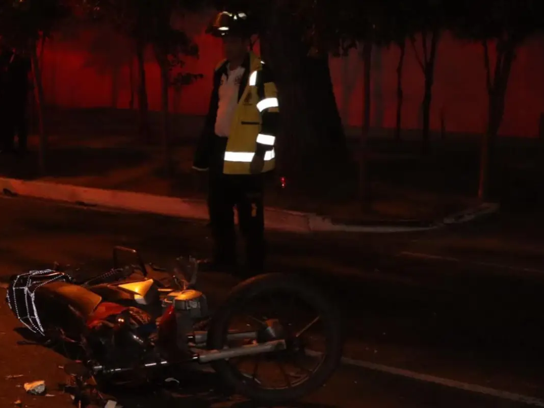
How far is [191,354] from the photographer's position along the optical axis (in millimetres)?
4890

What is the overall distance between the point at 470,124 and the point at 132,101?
909 centimetres

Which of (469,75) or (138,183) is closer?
(138,183)

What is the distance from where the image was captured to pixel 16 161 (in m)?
14.9

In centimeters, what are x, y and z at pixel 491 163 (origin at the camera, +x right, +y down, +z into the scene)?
(286, -52, 1235)

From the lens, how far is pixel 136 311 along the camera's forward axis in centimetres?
506

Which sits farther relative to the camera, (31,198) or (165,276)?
(31,198)

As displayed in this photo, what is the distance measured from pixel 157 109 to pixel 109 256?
15.9 metres

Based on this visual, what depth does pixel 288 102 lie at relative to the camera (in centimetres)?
1350

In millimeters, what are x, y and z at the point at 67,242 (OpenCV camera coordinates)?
(-2081, 392, 9594)

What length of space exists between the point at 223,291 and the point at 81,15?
422 inches

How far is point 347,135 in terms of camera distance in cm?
2035

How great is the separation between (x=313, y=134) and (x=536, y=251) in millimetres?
4671

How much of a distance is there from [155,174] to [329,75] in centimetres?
308

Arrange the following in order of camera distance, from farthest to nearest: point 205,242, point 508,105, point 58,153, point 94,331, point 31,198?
point 508,105
point 58,153
point 31,198
point 205,242
point 94,331

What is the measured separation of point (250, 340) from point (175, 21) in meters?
18.9

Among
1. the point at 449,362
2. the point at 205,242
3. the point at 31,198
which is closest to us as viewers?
the point at 449,362

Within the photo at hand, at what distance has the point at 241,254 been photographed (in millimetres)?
9247

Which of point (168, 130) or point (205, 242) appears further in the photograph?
point (168, 130)

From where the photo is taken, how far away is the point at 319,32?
10.5 m

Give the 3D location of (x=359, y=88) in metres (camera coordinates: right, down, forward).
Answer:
(1.99, -2.61, 21.45)

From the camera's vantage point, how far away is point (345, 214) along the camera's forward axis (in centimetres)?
1127

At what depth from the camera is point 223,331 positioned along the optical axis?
16.2 feet
